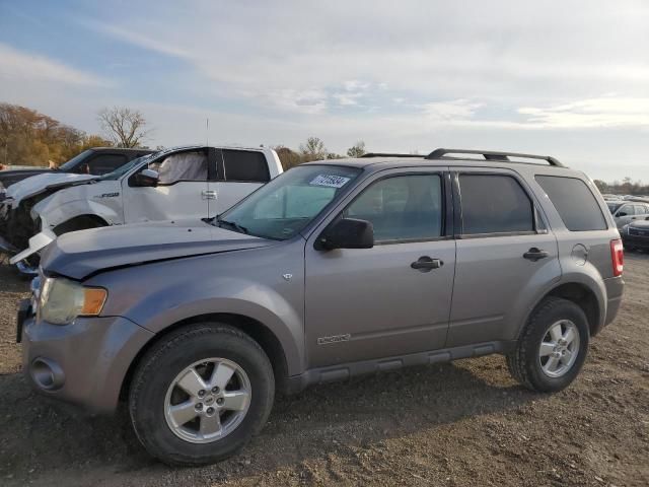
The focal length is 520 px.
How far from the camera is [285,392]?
3305mm

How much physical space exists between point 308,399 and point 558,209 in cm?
256

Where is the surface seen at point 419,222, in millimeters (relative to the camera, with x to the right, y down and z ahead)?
(679, -149, 3740)

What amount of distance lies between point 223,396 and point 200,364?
233mm

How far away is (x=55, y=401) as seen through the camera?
282 centimetres

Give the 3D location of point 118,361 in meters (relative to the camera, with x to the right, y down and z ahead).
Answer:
(-1.09, 0.62, 2.76)

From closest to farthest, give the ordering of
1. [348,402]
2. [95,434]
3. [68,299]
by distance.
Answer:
1. [68,299]
2. [95,434]
3. [348,402]

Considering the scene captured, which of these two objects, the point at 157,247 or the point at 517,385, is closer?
the point at 157,247

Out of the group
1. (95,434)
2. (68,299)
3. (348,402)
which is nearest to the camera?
(68,299)

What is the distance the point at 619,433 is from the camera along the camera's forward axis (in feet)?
12.3

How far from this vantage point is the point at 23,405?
3.64 metres

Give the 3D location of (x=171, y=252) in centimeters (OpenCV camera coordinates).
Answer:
(-87, 5, 299)

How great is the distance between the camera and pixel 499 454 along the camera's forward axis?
11.1 feet

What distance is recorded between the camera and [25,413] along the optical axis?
139 inches

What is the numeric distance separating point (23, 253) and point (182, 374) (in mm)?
2788

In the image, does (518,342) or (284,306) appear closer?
(284,306)

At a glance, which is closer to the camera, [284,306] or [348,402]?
[284,306]

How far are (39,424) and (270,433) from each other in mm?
1503

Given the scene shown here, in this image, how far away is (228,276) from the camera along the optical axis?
3.01 m

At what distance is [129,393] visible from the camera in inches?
113

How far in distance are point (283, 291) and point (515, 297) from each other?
190cm

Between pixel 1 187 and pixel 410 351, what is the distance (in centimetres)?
1127

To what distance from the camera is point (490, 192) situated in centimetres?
404
